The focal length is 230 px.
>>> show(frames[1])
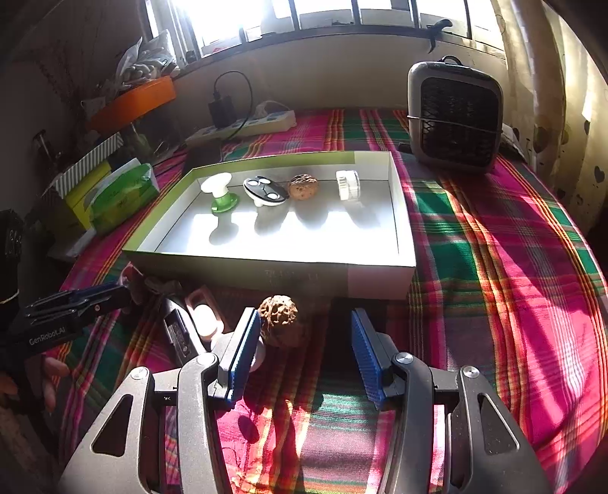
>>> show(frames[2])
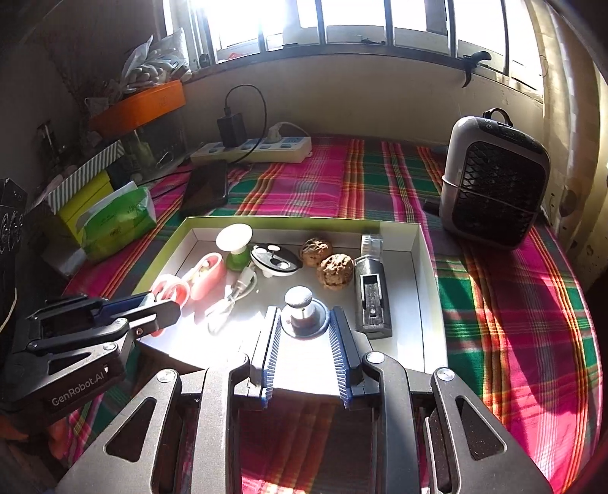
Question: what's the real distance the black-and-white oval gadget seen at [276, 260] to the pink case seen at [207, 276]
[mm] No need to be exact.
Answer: Approx. 65 mm

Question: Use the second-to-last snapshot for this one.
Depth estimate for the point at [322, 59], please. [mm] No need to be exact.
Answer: Approx. 398 mm

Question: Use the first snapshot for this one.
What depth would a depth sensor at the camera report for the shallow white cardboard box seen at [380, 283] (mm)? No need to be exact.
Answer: Approx. 130 mm

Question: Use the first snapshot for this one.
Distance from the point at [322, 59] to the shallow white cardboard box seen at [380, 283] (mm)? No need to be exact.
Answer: Approx. 537 mm

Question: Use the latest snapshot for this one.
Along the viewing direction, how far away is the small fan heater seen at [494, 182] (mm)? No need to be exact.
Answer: Approx. 158 mm

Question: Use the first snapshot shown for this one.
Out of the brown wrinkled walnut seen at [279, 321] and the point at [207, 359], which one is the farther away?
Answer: The brown wrinkled walnut seen at [279, 321]

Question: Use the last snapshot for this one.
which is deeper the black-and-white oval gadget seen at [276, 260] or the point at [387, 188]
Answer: The point at [387, 188]

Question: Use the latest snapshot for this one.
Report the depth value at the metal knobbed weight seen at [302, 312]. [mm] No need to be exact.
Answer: Approx. 109 mm

